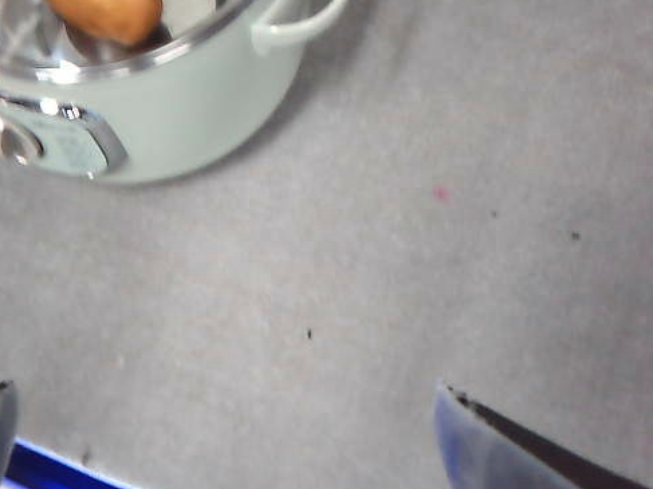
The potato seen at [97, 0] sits 31.0cm from the gripper's fingertips.
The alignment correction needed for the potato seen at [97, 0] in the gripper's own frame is 8.3cm left and 9.8cm up.
